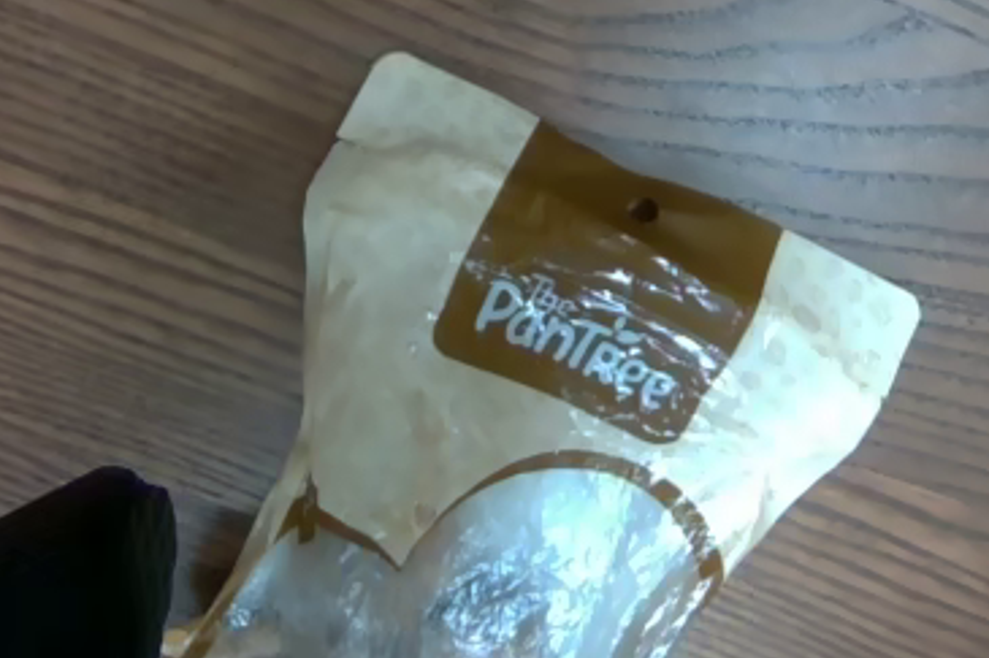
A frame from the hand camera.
For the fingertips to be even with the PanTree pouch, the arm must advance 0.108 m.
To be in line with the PanTree pouch, the fingertips should slide 0.004 m to the right.
